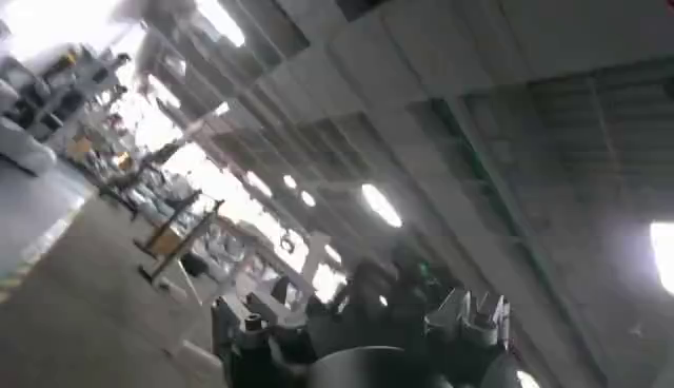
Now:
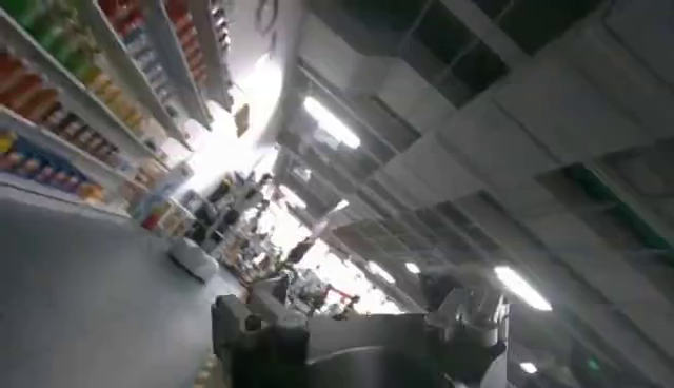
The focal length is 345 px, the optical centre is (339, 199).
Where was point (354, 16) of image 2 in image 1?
out of view
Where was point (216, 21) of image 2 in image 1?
out of view
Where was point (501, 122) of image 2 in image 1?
[386, 45]
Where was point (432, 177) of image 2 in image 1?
[316, 92]
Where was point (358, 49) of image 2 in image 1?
out of view
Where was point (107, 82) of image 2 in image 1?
out of view
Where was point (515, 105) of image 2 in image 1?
[400, 29]
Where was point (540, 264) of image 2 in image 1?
[399, 186]
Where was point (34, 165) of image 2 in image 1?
out of view
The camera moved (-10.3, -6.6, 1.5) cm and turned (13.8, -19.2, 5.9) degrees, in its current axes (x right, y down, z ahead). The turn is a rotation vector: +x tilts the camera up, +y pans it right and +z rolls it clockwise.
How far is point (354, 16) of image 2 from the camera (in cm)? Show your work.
Match in image 1: out of view, so can't triangulate
Depth by eye: about 469.8 cm
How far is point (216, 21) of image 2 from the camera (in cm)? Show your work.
Match in image 1: out of view, so can't triangulate
Depth by eye: about 258.7 cm
